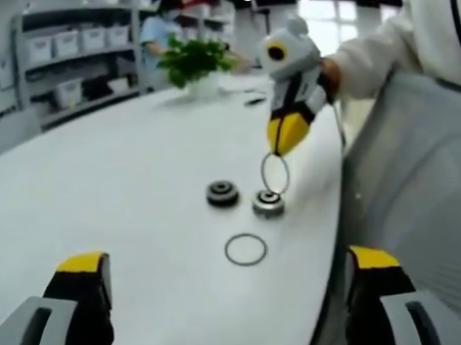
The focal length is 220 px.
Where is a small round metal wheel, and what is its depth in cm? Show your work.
Pixel: (222, 194)
Opposite edges: (206, 194), (238, 194)
Span in pixels = 238 − 206 = 32 px
Real span ≈ 4.1 cm
Distance from the camera = focal length × real span ÷ span in pixels = 220 × 4.1 ÷ 32 = 28.2 cm
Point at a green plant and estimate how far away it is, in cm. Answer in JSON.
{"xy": [190, 60], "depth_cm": 87.5}
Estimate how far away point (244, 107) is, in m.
0.78
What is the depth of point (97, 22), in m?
2.08
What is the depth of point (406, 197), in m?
0.14
